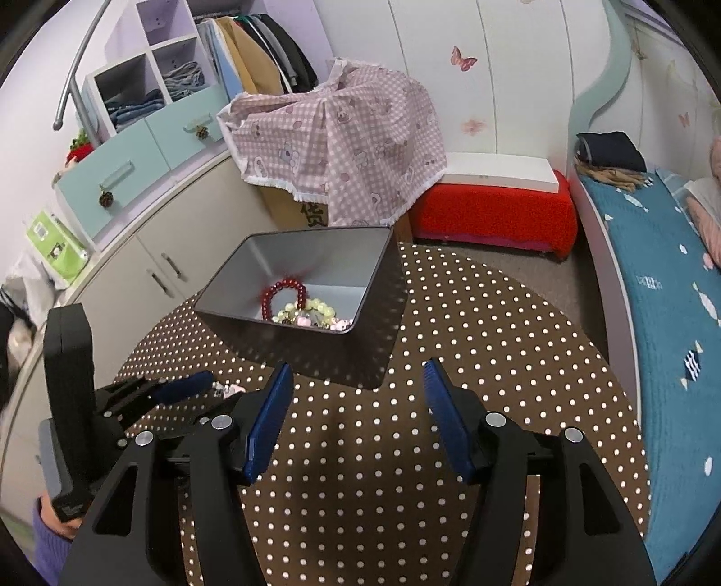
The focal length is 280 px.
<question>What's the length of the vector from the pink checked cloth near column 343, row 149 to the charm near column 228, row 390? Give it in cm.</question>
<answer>I get 69.1 centimeters.</answer>
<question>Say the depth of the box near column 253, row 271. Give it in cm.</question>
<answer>Approximately 25.9 centimeters.</answer>
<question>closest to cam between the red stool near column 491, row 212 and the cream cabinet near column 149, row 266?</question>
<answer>The cream cabinet, it seems.</answer>
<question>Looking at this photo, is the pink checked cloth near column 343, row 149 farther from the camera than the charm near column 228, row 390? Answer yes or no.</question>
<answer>Yes.</answer>
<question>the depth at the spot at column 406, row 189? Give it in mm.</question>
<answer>987 millimeters, roughly.</answer>
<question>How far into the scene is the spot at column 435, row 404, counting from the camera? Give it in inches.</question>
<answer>Maybe 3.7 inches.</answer>
